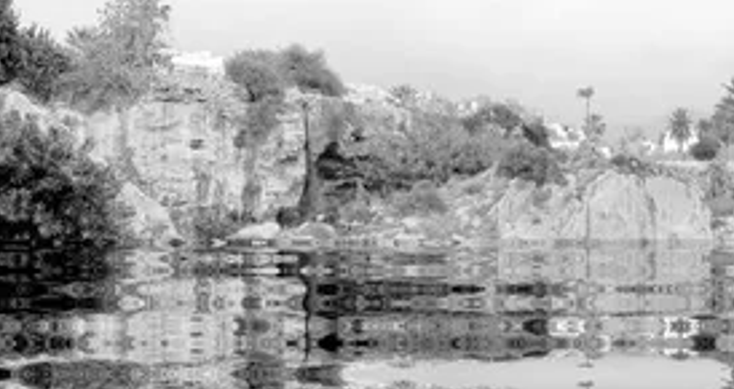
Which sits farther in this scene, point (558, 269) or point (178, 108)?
point (178, 108)

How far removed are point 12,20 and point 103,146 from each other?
28.3 ft

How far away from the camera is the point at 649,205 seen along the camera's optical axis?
70375 millimetres

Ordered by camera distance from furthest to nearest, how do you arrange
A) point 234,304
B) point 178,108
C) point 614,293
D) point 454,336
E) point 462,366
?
point 178,108, point 614,293, point 234,304, point 454,336, point 462,366

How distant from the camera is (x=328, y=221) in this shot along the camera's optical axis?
7006 centimetres

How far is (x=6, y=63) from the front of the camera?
65.1m

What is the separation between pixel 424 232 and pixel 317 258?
28751 millimetres

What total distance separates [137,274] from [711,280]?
13.3 meters

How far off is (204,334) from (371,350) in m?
2.38

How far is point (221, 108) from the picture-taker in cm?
6957

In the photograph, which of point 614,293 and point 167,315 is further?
point 614,293

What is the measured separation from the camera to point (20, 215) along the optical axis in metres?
24.9

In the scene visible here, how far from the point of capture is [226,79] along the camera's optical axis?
73.1 meters

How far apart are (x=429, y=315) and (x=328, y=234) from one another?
4857 cm

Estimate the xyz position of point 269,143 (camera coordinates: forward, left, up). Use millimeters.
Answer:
(69810, 5706, 2971)

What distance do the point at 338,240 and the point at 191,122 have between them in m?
11.9

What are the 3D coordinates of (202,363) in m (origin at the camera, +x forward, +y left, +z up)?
(12.92, 1.79, -1.84)

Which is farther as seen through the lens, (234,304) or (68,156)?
(68,156)

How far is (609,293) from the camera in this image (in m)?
22.9

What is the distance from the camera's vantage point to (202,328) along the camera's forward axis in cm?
1571

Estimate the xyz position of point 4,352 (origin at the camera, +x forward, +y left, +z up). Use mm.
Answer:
(13011, 3938, -1722)

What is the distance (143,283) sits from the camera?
21360 mm

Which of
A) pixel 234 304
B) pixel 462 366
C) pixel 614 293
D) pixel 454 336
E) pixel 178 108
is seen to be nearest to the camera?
pixel 462 366
